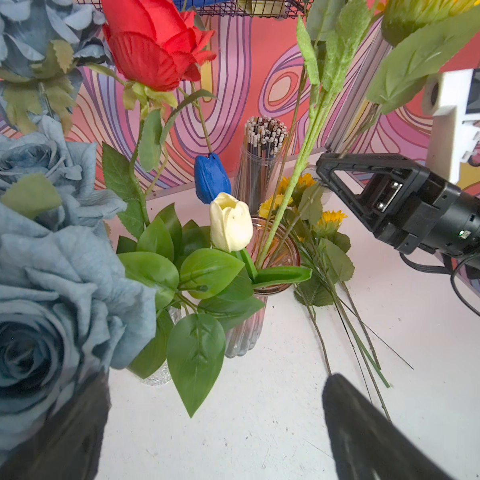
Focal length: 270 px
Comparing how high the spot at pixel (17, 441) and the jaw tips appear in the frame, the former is lower.
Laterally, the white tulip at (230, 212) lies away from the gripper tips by 1 cm to the right.
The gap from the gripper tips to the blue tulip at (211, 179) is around 17 cm.
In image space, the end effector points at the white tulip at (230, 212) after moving up.
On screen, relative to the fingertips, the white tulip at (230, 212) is higher.
